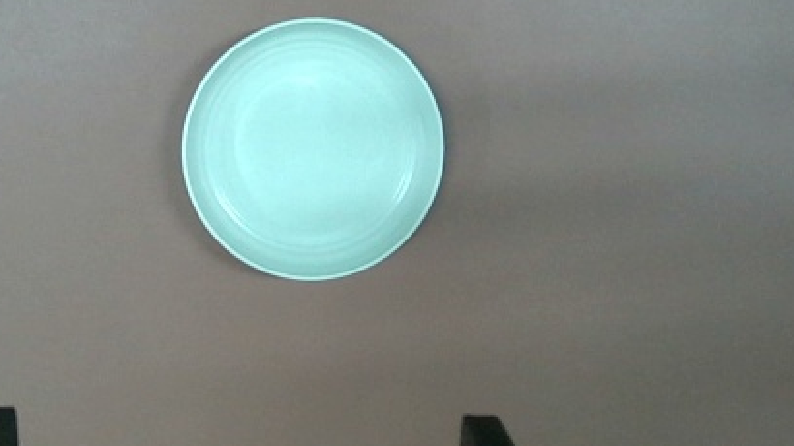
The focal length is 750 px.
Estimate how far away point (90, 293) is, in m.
0.561
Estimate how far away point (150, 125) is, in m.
0.544
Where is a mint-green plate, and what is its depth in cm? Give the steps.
Position in the image: (312, 136)
Edge pixels: (312, 20), (312, 280)
Apparent size = 280 - 20 = 260 px
Real size ≈ 18.4 cm
Depth = focal length · real size / apparent size = 750 · 18.4 / 260 = 53.1 cm
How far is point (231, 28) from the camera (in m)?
0.532
